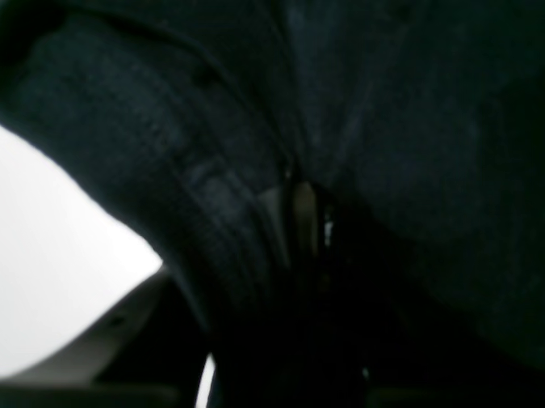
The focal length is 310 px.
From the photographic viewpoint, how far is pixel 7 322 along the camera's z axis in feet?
1.090

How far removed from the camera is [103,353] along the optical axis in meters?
0.052

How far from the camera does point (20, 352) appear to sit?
1.159 feet

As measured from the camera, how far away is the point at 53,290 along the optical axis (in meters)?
0.261

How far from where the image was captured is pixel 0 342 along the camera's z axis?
1.218 ft

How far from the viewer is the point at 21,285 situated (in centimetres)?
28.2

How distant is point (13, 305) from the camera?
30.7cm

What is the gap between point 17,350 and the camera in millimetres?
355
